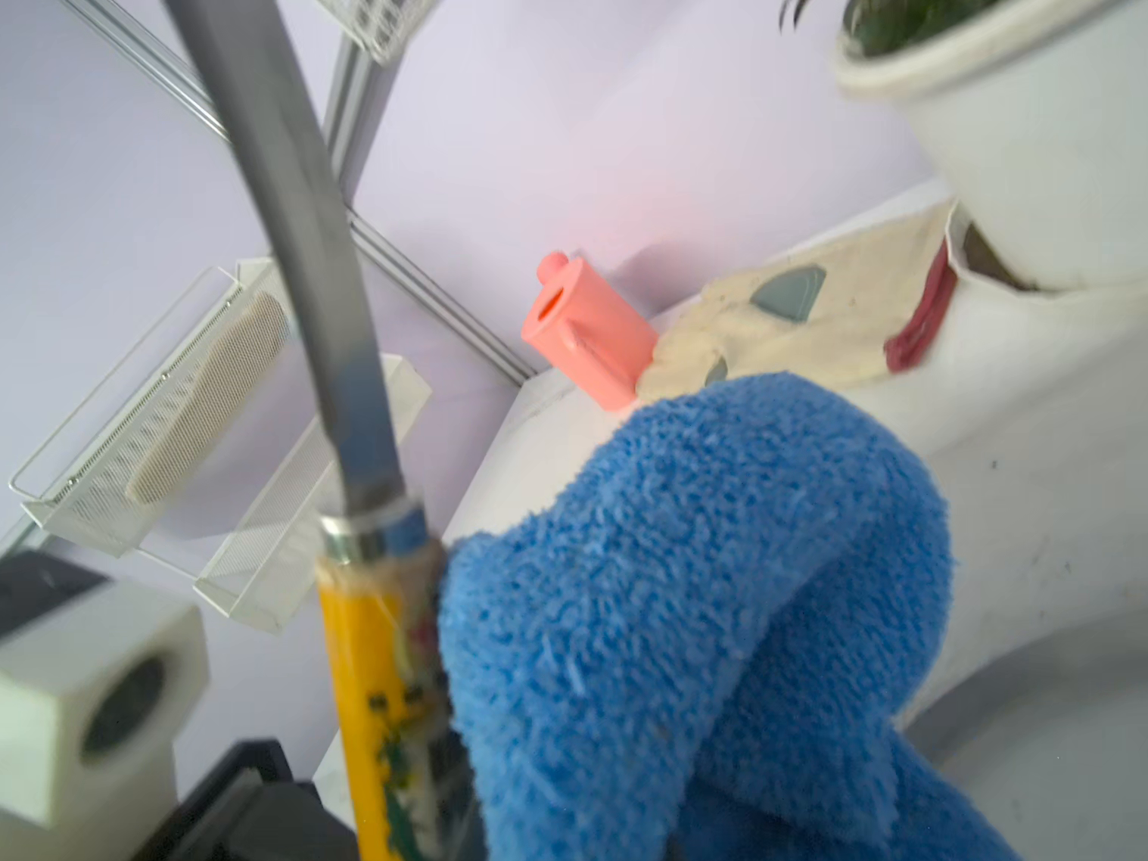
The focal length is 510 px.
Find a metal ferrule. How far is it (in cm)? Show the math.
Location: (380, 534)
Edges: (325, 545), (425, 521)
Span in the image = sqrt((425 - 325)**2 + (545 - 521)**2) = 103 px
True span ~ 1.4 cm
Depth = focal length * true span / span in the image = 510 * 1.4 / 103 = 6.9 cm
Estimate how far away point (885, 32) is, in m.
0.19
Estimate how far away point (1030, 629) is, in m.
0.18
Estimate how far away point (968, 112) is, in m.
0.18
